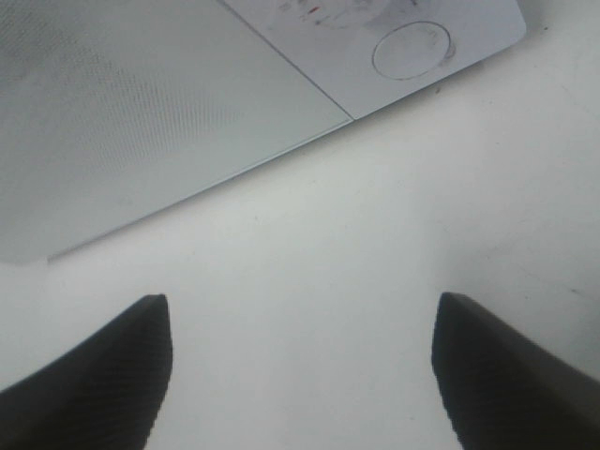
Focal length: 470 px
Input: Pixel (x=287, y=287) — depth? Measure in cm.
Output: The z-distance from the camera to pixel (x=287, y=287) is 27.4 cm.
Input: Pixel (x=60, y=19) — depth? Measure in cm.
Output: The z-distance from the camera to pixel (x=60, y=19) is 18.7 cm.
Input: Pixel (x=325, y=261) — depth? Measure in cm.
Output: The z-distance from the camera to pixel (x=325, y=261) is 26.5 cm.
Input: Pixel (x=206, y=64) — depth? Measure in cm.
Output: The z-distance from the camera to pixel (x=206, y=64) is 21.7 cm.
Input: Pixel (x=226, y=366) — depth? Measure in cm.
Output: The z-distance from the camera to pixel (x=226, y=366) is 28.1 cm.
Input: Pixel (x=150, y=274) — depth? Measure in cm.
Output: The z-distance from the camera to pixel (x=150, y=274) is 34.8 cm.
